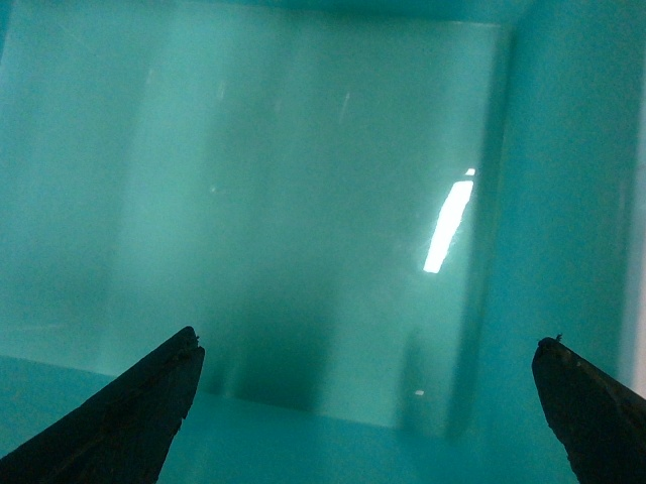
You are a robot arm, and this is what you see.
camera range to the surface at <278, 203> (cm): 21.9
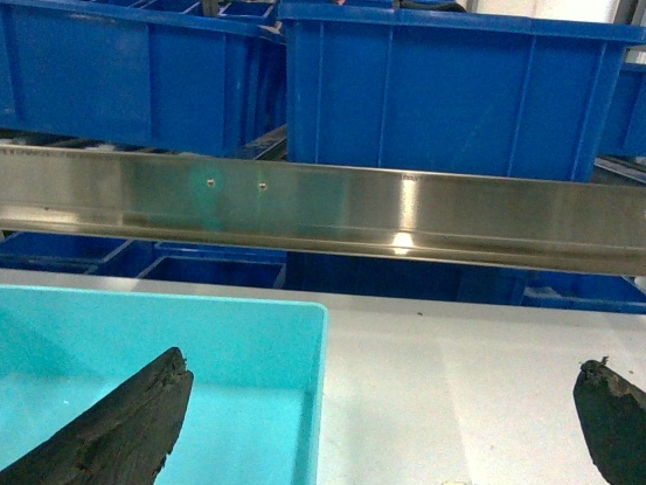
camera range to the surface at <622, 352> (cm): 51.3
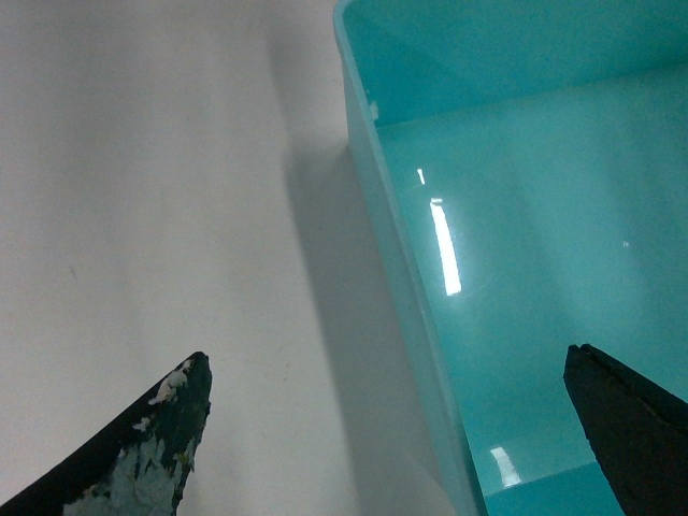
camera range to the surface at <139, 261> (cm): 22.6
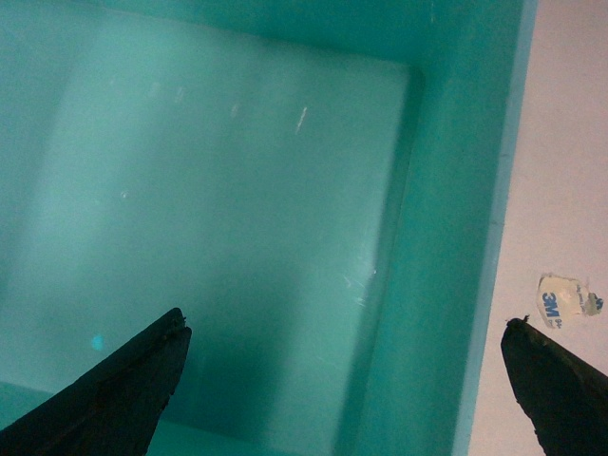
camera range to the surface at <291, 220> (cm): 20.6
